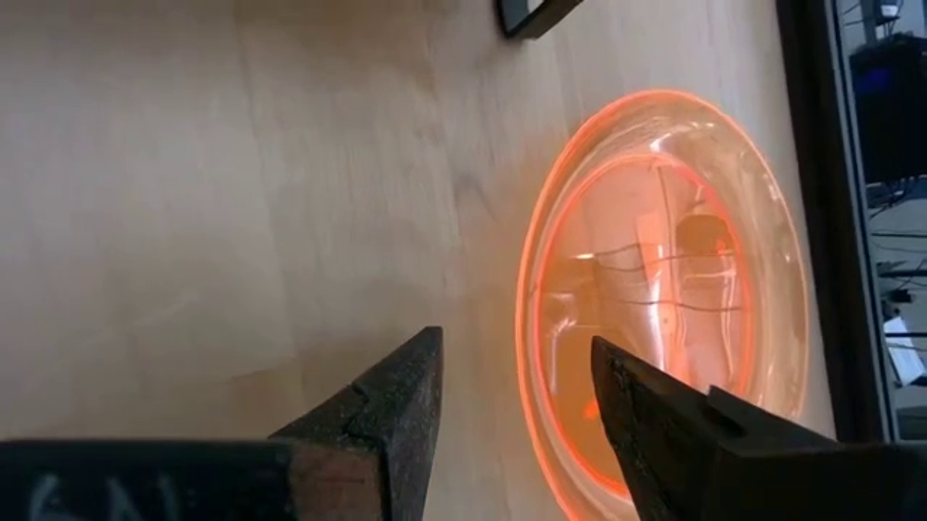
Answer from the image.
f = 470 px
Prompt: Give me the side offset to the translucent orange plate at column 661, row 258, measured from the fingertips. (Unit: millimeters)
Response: 58 mm right

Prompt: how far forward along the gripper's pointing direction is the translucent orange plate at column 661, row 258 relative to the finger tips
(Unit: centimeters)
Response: 6.1 cm

